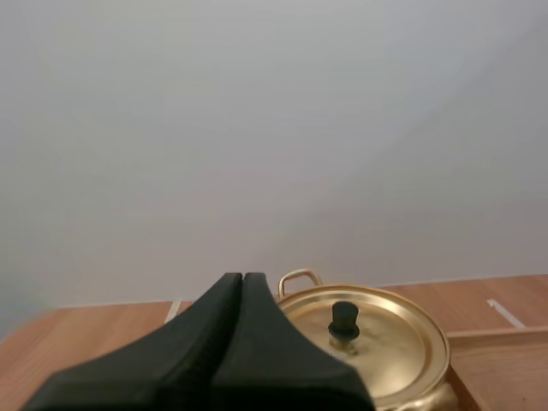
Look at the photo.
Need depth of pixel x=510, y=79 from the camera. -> 0.439 meters
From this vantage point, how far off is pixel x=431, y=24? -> 0.415 meters
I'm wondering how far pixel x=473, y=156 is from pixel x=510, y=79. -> 0.108 meters
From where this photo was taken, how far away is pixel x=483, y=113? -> 0.451 meters
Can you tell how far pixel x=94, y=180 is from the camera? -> 0.460 meters
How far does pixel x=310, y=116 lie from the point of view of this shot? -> 0.444 meters
